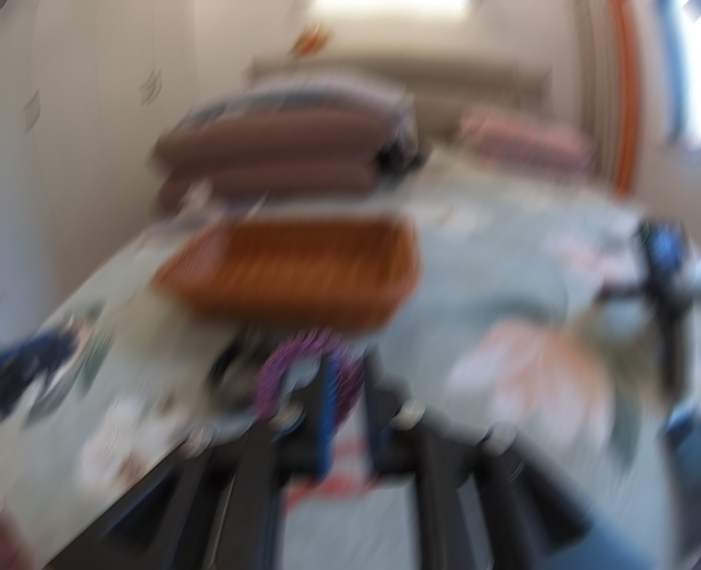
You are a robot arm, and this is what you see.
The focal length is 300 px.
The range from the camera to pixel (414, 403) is 8.7 inches.
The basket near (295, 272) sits 14.8 inches from the camera.
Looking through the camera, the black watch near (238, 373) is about 10.0 inches away.
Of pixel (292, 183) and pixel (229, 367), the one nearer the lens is pixel (229, 367).
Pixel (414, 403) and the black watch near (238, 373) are 6.3 inches apart.
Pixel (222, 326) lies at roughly 12.2 inches from the camera.
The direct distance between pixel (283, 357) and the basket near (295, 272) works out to 9.8 inches.
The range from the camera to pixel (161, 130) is 53.1 inches.
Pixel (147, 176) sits 51.3 inches from the camera.
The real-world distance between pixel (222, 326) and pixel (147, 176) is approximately 61.6 inches.
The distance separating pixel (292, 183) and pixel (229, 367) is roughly 20.3 inches.
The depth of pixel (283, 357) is 5.3 inches.
